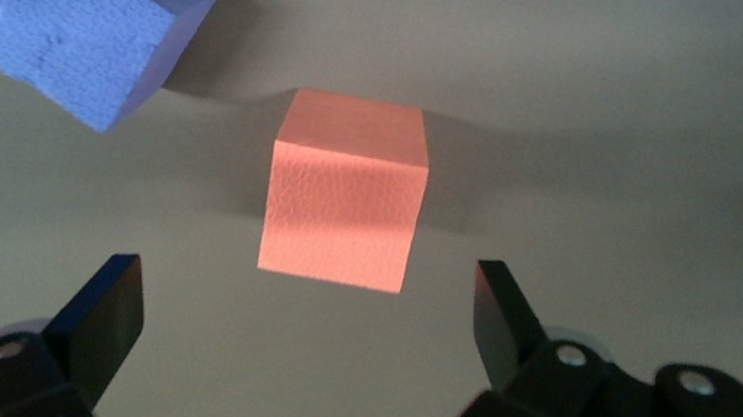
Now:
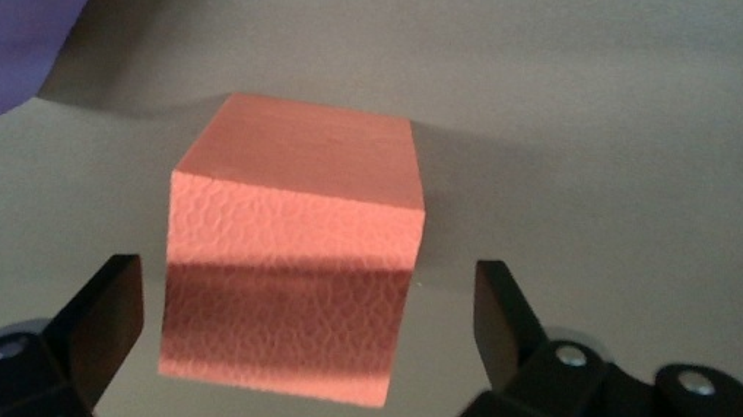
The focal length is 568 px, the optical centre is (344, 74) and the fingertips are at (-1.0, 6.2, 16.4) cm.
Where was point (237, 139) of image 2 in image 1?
[310, 120]
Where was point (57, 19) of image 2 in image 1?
[185, 38]
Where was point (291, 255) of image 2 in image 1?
[345, 194]
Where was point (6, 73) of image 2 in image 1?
[157, 74]
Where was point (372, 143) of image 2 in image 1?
[396, 125]
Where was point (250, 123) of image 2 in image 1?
[316, 109]
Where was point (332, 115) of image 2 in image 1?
[368, 105]
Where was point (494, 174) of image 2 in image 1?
[480, 147]
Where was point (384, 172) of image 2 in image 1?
[403, 144]
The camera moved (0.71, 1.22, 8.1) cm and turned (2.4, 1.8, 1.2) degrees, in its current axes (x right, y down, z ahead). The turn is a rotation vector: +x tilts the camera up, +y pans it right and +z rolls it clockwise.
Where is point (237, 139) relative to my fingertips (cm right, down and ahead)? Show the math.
Match in image 1: (310, 120)
Lens distortion: small
With the camera's turn undone = (310, 120) rotated by (-2.4, -1.8, -1.2) degrees = (293, 145)
Parallax in x = 293 - 237 = 56 px
Pixels from centre = 293 - 344 = -51 px
Depth = (focal length * move right - pixels from centre * move ahead) / parallax = (568 * 0.71 - (-51) * 8.1) / 56 = (403.28 - (-413.1)) / 56 = 816.38 / 56 = 14.6 cm
Right of the camera = (x - centre x) * depth / focal length = (237 - 344) * 14.6 / 568 = -2.8 cm
Down from the camera = (y - centre y) * depth / focal length = (139 - 74) * 14.6 / 568 = 1.7 cm
From the fingertips = (right, down, depth) - fingertips = (-2.8, 1.7, 14.6) - (-1.0, 6.2, 16.4) = (-1.8, -4.5, -1.8) cm
If I closed now, would that point be between the fingertips? no
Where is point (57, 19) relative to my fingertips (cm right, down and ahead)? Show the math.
Match in image 1: (185, 38)
Lens distortion: small
With the camera's turn undone = (185, 38) rotated by (-2.4, -1.8, -1.2) degrees = (165, 65)
Parallax in x = 165 - 57 = 108 px
Pixels from centre = 165 - 344 = -179 px
Depth = (focal length * move right - pixels from centre * move ahead) / parallax = (568 * 0.71 - (-179) * 8.1) / 108 = (403.28 - (-1449.9)) / 108 = 1853.18 / 108 = 17.2 cm
Right of the camera = (x - centre x) * depth / focal length = (57 - 344) * 17.2 / 568 = -8.7 cm
Down from the camera = (y - centre y) * depth / focal length = (19 - 74) * 17.2 / 568 = -1.7 cm
From the fingertips = (right, down, depth) - fingertips = (-8.7, -1.7, 17.2) - (-1.0, 6.2, 16.4) = (-7.7, -7.9, 0.8) cm
If I closed now, would that point be between the fingertips? no
